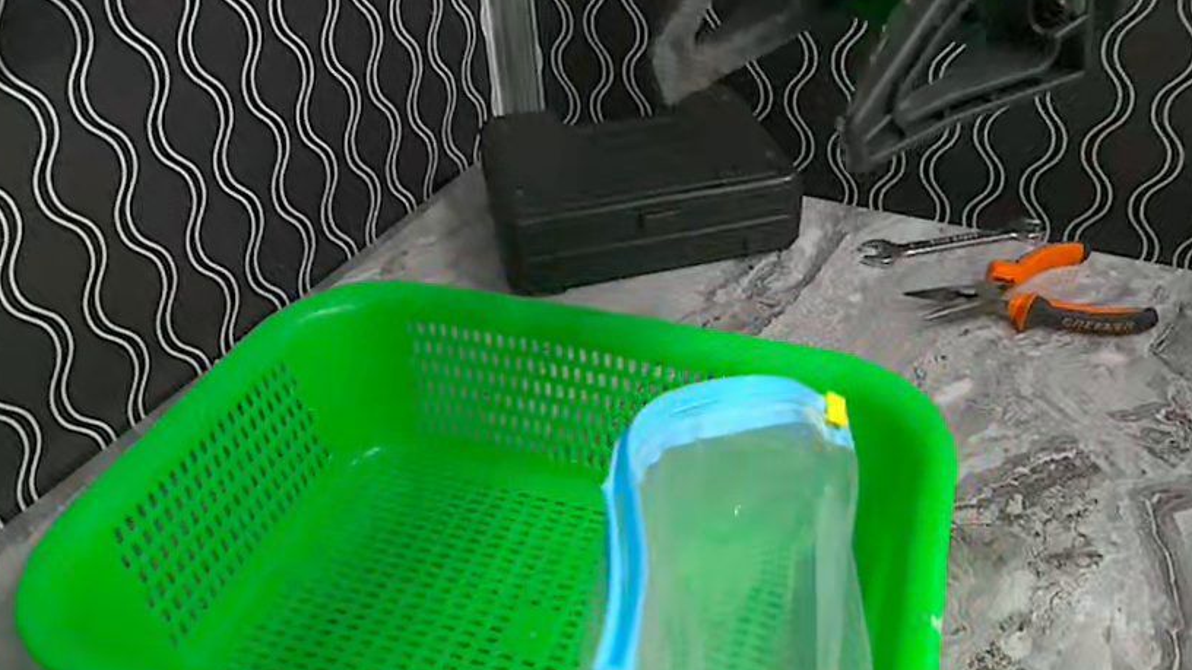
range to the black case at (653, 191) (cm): 73.5
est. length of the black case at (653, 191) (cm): 22.9
